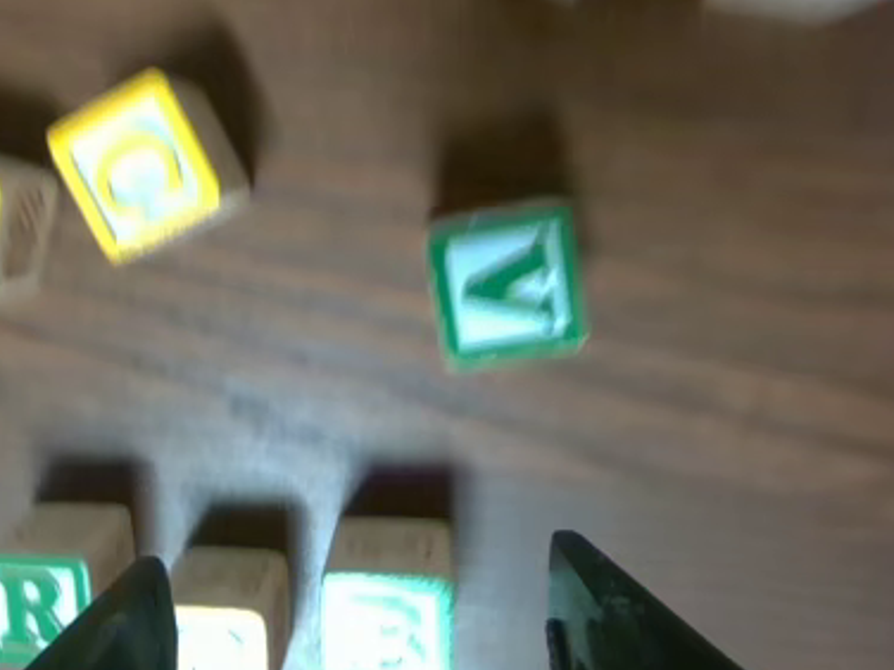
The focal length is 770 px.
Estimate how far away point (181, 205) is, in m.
0.165
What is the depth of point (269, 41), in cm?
18.6
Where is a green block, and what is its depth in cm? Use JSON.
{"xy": [505, 269], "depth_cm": 16.0}
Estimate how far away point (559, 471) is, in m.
0.197
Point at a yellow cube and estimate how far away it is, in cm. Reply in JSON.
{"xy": [146, 160], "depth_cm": 16.4}
